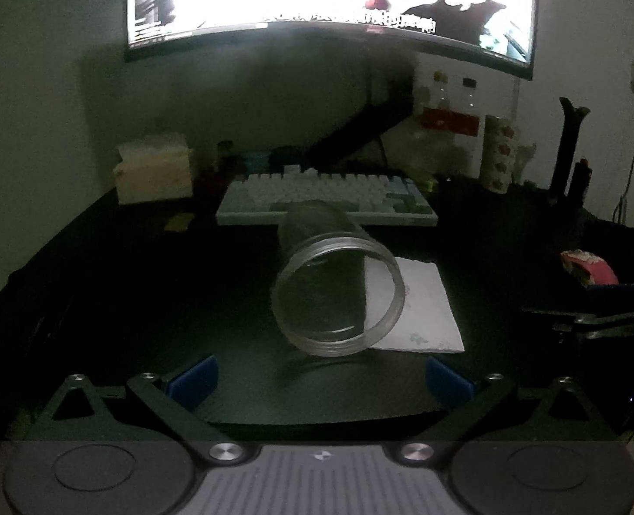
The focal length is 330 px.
<question>What's the depth of the spot at <453, 41> in this frame?</question>
<answer>37.3cm</answer>
<question>How far into the scene is the spot at <309, 33>, counting from the camera?</question>
<answer>35.9cm</answer>
<question>How far off is the spot at <259, 200> from whoever took this picture?</question>
<answer>47.0cm</answer>
<question>i need the depth for the spot at <360, 403></question>
<answer>21.5cm</answer>
<question>How far back from the lens is the spot at <327, 131>?</question>
<answer>67.2cm</answer>
<question>Next: the spot at <529, 65> or the spot at <306, 107>, which is closer to the camera?</question>
<answer>the spot at <529, 65></answer>
<question>The spot at <360, 403> and the spot at <309, 33>: distance?</question>
<answer>42.2cm</answer>
